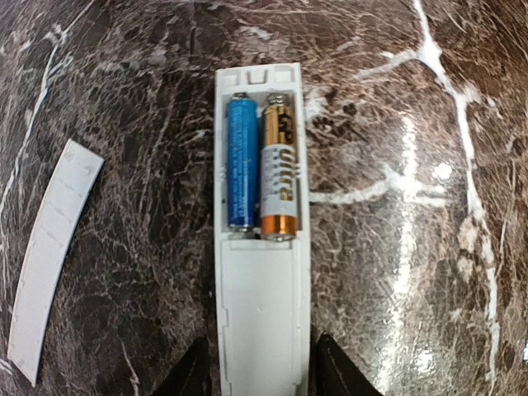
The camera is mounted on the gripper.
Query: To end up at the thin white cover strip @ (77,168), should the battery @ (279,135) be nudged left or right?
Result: left
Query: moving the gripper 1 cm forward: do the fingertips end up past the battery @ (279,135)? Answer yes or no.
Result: no
